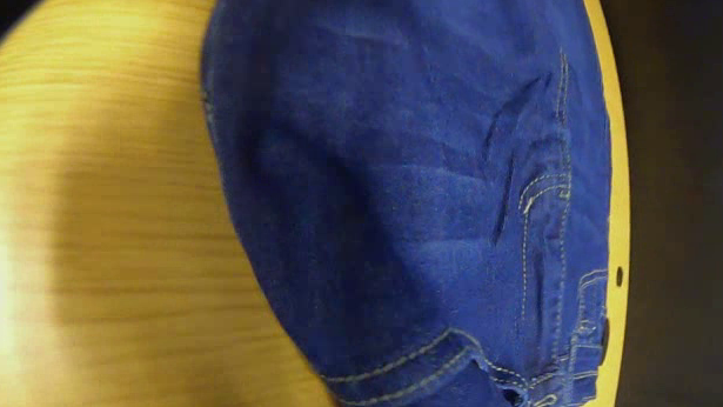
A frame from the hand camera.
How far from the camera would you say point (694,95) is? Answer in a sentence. As far as I can tell, point (694,95) is 34 centimetres from the camera.
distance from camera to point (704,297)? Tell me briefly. Point (704,297) appears at a camera distance of 30 centimetres.
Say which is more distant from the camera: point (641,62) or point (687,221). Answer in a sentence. Ranking point (641,62) and point (687,221) by depth, the farther comes out as point (641,62).
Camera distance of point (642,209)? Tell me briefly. The camera sees point (642,209) at a depth of 40 centimetres.
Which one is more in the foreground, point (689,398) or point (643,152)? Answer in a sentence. Out of point (689,398) and point (643,152), closest to the camera is point (689,398).
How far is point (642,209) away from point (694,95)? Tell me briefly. Straight-line distance, point (642,209) to point (694,95): 21 centimetres.
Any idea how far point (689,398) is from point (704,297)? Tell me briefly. Going straight from point (689,398) to point (704,297) covers 16 centimetres.
